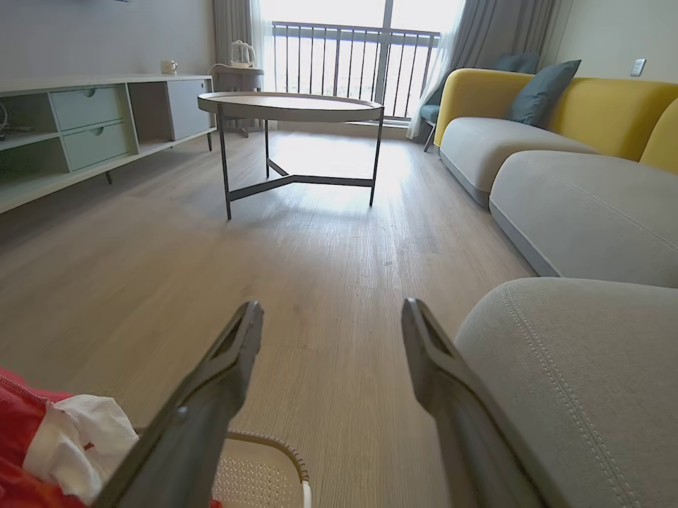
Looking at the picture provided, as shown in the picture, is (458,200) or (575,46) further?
(575,46)

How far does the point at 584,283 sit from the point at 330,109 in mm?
1062

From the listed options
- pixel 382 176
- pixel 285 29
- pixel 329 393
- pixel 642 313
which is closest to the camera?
pixel 642 313

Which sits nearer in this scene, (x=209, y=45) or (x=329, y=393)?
(x=329, y=393)

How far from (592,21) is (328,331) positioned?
294.7 cm

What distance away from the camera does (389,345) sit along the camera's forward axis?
858 millimetres

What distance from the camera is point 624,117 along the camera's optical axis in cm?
154.5

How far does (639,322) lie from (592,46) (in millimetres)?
2817

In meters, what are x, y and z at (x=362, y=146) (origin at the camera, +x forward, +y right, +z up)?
(2.995, 0.201, 0.916)

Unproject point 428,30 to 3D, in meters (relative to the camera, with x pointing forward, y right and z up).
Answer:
(3.329, 0.852, 2.132)

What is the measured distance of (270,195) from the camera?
69.50 inches

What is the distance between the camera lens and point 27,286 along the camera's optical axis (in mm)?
980

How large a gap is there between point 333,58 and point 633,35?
7.851ft

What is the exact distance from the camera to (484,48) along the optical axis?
3.15 meters

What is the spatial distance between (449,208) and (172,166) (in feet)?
5.51

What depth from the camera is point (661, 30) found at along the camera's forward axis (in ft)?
5.80

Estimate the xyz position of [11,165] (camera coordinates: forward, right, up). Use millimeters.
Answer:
(1298, -1287, 350)

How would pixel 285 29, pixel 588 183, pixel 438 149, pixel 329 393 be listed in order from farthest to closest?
pixel 285 29
pixel 438 149
pixel 588 183
pixel 329 393

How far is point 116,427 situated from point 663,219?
40.98 inches

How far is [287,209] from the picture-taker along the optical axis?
1.62 meters

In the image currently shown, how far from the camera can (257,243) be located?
1305 millimetres

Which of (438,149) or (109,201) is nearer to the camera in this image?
(109,201)

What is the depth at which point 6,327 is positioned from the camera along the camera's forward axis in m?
0.82
